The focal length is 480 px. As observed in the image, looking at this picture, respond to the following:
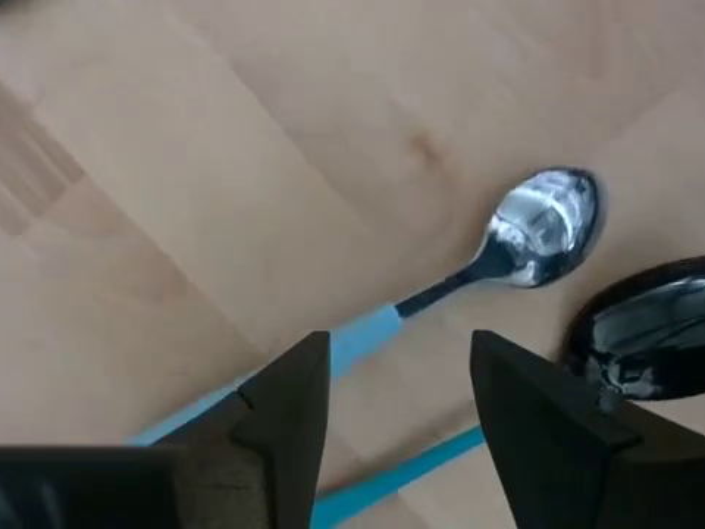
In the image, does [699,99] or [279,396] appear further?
[699,99]

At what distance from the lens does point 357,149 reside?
12.6cm

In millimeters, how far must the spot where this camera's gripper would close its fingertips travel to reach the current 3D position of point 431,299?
25

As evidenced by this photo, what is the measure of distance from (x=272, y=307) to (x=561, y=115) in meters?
0.094

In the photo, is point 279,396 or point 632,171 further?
point 632,171

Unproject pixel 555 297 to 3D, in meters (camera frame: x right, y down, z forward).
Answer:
(0.058, 0.009, 0.135)

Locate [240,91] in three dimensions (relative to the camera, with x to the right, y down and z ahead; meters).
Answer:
(-0.029, -0.044, 0.122)

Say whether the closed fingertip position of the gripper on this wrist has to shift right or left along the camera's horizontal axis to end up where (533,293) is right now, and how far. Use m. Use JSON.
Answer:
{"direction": "right", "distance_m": 0.041}

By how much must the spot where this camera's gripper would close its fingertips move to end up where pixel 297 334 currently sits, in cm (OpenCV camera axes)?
(-2.6, 0.1, 2.4)

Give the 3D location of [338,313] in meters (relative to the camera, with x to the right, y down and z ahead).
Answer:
(-0.004, 0.014, 0.133)

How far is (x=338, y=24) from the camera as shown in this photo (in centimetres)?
12.1

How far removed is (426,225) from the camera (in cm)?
13.0

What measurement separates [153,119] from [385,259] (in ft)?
0.233

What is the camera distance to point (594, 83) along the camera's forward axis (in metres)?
0.126

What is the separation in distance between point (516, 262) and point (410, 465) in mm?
66

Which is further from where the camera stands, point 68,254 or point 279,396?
point 68,254

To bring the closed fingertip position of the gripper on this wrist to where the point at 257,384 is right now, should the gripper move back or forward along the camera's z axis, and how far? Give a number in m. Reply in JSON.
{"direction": "back", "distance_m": 0.033}

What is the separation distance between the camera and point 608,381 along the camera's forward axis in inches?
5.03

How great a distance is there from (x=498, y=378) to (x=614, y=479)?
33 mm

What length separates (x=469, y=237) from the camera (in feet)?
0.430

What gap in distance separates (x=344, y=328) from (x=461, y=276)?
1.39 inches

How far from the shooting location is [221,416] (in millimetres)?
65

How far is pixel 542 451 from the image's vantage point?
73 mm

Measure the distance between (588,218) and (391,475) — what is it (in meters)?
0.091

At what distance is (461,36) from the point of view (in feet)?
0.401
